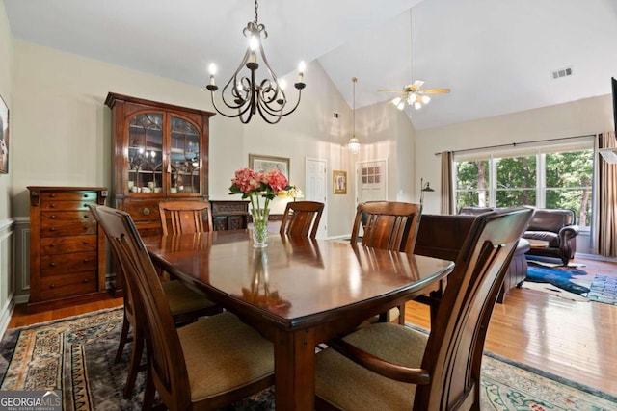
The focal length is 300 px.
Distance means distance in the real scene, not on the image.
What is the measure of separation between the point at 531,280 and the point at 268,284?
13.7 ft

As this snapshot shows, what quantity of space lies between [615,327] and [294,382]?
3090 mm

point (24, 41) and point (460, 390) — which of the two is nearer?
point (460, 390)

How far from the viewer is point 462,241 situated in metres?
3.15

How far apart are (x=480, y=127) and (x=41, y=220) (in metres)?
7.35

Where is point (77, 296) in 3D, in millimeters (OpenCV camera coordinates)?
(-2313, 917, 3000)

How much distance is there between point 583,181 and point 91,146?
777 centimetres

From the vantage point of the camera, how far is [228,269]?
1.21m

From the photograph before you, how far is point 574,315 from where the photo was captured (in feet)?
8.86

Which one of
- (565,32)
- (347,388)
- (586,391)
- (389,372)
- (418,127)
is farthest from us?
(418,127)

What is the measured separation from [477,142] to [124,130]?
6.46 meters

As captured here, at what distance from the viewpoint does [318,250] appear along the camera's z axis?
1675 mm

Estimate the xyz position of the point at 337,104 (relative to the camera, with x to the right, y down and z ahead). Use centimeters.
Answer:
(70, -240, 709)

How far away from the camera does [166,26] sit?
10.4 feet

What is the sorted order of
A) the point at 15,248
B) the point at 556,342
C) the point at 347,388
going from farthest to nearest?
the point at 15,248 > the point at 556,342 > the point at 347,388

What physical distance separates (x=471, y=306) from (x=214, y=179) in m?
4.21

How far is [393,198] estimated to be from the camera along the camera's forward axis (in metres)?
6.62

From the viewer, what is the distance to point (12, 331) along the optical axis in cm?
232

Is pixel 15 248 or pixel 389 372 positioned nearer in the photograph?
pixel 389 372

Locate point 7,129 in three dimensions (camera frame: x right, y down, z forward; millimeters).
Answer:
(-2648, -669, 2633)

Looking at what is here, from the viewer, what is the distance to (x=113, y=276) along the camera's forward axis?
349 centimetres

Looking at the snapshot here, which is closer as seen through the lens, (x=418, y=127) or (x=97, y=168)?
(x=97, y=168)

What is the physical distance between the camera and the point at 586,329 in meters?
2.40
